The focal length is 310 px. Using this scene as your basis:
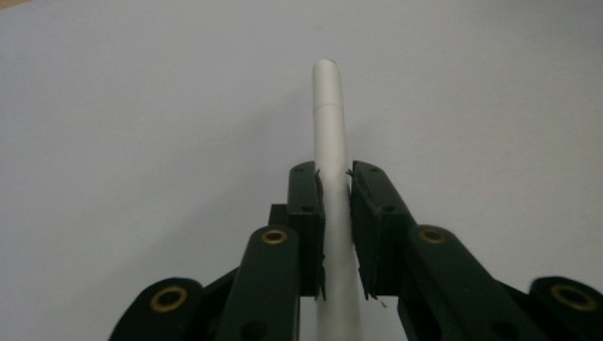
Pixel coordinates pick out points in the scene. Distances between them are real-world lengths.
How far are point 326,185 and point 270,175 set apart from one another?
0.076 metres

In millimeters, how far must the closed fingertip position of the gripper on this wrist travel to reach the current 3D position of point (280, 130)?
79

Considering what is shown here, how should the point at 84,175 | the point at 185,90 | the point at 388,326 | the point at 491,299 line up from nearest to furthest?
the point at 491,299, the point at 388,326, the point at 84,175, the point at 185,90

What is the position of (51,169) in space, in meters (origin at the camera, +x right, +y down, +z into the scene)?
(-0.140, -0.001, 0.171)

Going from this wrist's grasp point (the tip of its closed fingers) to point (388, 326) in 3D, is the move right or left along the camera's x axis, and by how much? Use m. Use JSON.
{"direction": "right", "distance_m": 0.027}

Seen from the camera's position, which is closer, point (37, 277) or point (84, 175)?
point (37, 277)

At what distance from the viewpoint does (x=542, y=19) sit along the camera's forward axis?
0.232 m

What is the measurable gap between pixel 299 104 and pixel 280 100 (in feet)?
0.040

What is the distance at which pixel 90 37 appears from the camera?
0.231 metres

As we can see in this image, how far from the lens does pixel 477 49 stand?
21.6 centimetres

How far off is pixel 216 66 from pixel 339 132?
0.145 metres

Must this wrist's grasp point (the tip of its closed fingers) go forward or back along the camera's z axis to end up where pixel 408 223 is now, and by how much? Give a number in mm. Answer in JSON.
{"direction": "back", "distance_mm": 40}

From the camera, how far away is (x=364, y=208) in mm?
80

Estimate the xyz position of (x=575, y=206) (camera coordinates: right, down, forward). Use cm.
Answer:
(13.8, 1.8, 15.4)

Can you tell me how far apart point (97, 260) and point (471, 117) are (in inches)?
8.50

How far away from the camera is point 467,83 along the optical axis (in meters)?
0.199

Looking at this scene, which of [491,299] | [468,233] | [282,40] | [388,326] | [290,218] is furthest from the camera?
[282,40]

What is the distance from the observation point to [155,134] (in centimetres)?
18.2

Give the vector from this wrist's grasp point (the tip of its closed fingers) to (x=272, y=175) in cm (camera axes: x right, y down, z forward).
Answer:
(-2.5, -0.5, 5.3)

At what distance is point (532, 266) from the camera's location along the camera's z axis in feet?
0.458

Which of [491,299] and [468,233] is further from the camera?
[468,233]

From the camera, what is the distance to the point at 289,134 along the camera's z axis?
0.592 feet

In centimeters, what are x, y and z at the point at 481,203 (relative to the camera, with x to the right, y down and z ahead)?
(9.1, 1.7, 15.6)

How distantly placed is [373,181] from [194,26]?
214mm

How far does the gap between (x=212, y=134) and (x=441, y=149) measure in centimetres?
13.2

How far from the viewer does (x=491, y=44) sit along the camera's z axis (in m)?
0.218

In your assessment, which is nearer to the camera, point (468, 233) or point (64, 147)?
point (468, 233)
